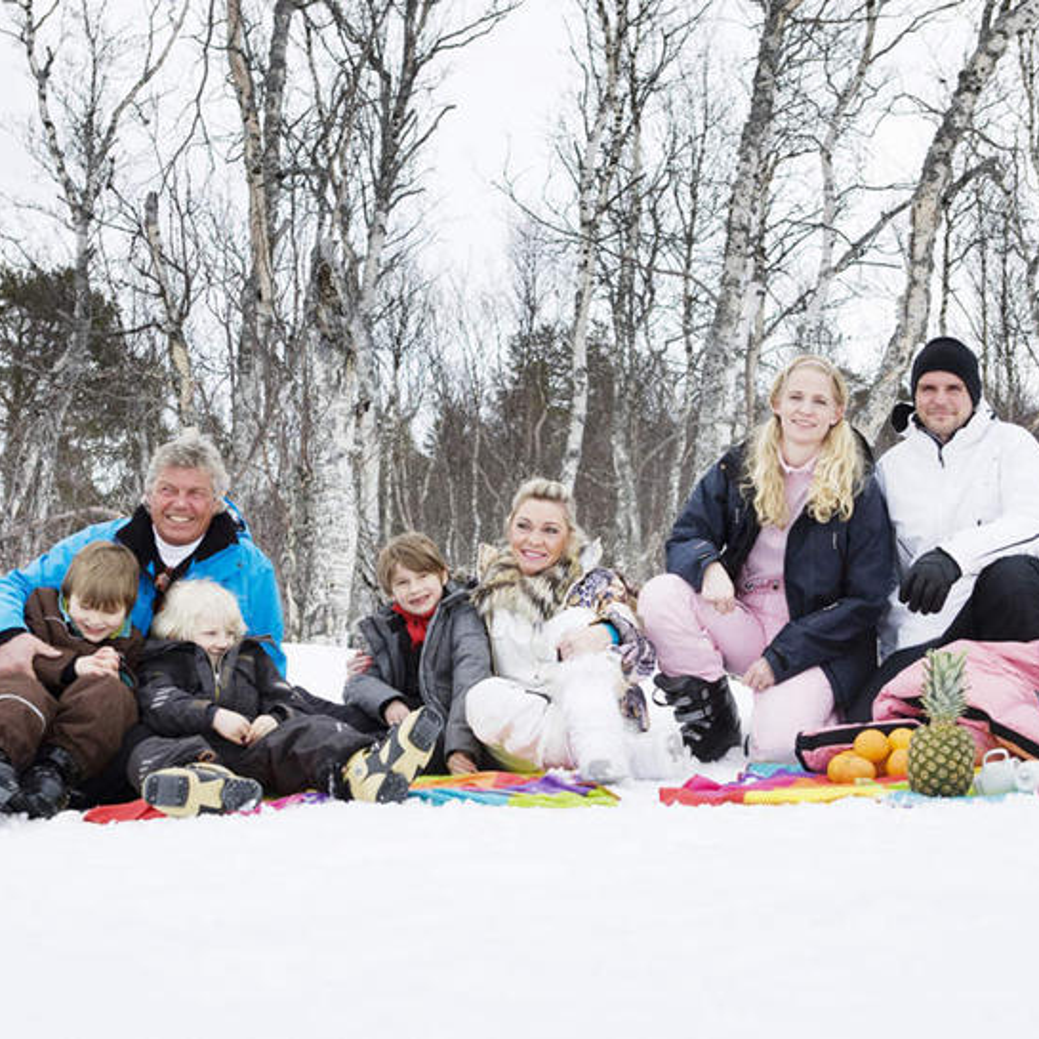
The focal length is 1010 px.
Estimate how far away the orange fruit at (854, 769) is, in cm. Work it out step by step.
Endpoints: (826, 773), (874, 764)
True span ≈ 13.6 cm
Span in pixels = √((874 - 826)² + (773 - 764)²) = 49 px
Depth = focal length · true span / span in pixels = 1010 · 13.6 / 49 = 280.3 cm
